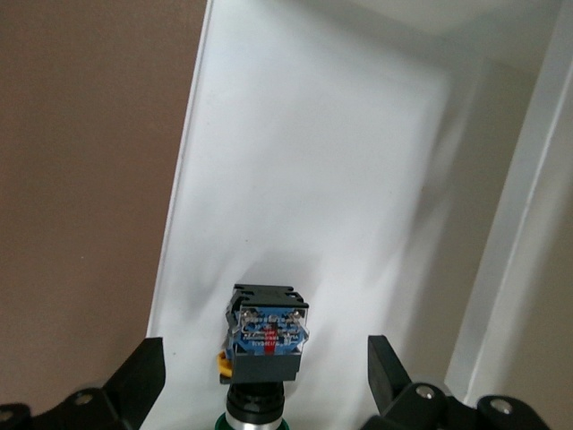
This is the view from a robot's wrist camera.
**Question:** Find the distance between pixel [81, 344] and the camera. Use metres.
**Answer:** From the lens, pixel [81, 344] is about 0.247 metres away.

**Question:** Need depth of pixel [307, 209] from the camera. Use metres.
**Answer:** Pixel [307, 209] sits 0.188 metres from the camera.

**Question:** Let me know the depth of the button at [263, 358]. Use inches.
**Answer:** The estimated depth of the button at [263, 358] from the camera is 6.7 inches.

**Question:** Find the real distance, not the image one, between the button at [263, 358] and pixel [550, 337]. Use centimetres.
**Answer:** A straight line from the button at [263, 358] to pixel [550, 337] would be 14.7 centimetres long.

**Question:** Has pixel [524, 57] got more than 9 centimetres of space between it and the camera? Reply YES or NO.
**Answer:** YES

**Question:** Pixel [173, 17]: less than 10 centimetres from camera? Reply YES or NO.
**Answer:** NO

